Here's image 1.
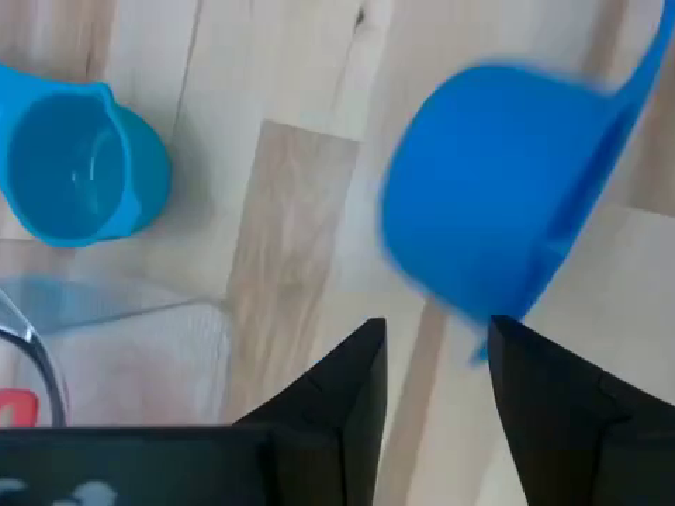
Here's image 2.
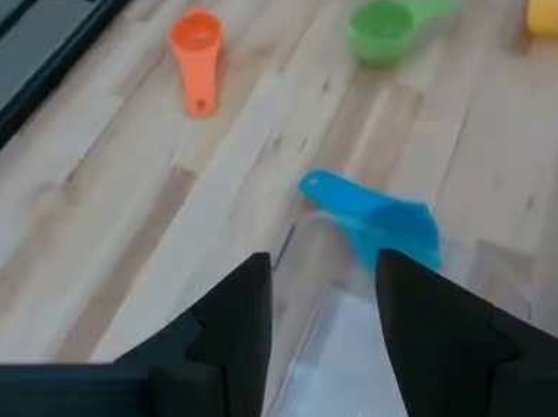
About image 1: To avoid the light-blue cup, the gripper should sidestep right.
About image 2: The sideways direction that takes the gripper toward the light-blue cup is right.
